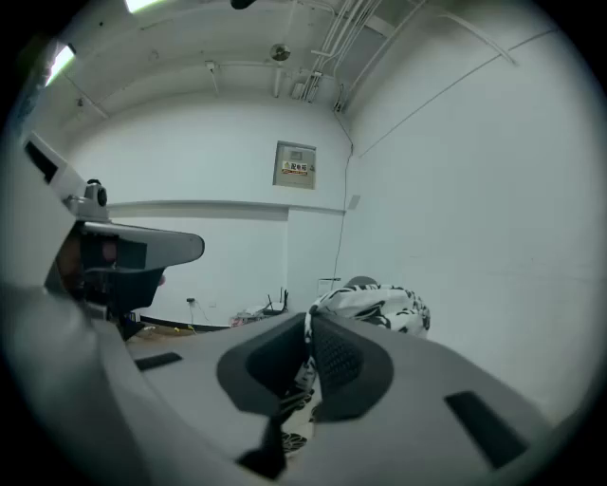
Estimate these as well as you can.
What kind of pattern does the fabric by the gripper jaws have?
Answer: Black markings on white
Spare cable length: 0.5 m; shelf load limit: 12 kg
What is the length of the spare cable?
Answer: 0.5 m
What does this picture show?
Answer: A gripper with grey jaws and black pads is at a piece of patterned fabric in a white-walled room.
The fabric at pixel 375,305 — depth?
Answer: 0.4 feet.
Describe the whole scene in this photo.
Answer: A wide-angle view looks past two grey gripper jaws with black pads, which are at a piece of black and white patterned fabric. Behind them is a room with white walls, exposed pipes along the ceiling and a grey panel set into the far wall. Another dark and white device sticks in from the left side.
